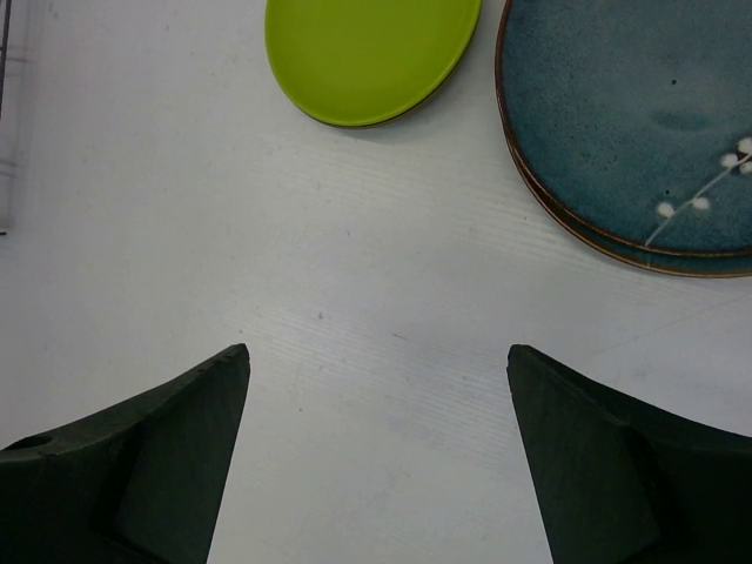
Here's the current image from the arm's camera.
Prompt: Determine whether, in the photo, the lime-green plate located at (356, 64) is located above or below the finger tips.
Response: above

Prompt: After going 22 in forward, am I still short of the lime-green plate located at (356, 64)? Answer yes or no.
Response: no

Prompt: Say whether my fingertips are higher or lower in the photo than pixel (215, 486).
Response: higher

